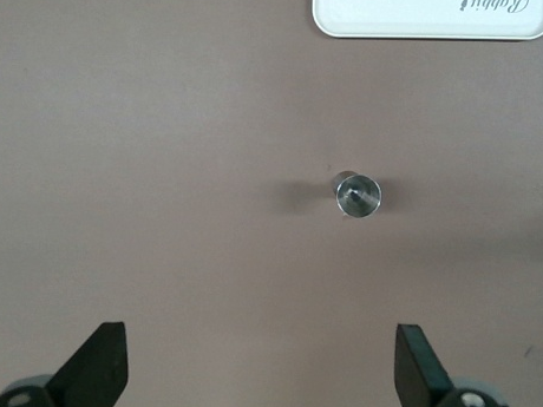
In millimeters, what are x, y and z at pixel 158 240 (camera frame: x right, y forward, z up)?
(-153, 633, -49)

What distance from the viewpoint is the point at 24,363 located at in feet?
2.207

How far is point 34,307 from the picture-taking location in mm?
659

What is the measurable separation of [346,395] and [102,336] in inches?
22.60

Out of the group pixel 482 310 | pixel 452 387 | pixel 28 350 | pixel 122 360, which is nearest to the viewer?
pixel 452 387

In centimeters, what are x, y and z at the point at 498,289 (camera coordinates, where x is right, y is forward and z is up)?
(31.0, 61.6, -11.7)

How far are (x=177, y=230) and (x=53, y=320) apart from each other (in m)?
0.221

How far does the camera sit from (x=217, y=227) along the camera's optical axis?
62.6cm

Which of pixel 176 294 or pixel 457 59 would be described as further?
pixel 176 294

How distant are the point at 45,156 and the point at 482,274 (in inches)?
24.13

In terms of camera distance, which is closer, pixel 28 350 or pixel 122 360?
pixel 122 360

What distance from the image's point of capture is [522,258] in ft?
1.995

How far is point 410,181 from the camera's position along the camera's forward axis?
60.1cm

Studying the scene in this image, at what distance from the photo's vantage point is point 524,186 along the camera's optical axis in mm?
593

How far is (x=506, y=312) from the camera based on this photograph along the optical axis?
24.42 inches

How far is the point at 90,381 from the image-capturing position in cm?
12.9

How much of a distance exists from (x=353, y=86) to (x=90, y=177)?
14.68 inches

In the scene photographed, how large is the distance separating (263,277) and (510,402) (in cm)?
38.9

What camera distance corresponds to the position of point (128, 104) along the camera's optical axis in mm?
607

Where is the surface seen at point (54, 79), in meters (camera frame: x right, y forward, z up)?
(-0.288, 0.608, 0.165)

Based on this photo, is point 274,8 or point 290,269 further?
point 290,269

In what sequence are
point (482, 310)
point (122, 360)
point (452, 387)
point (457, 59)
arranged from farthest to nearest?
point (482, 310) > point (457, 59) > point (122, 360) > point (452, 387)

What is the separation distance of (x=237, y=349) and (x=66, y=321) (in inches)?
9.58
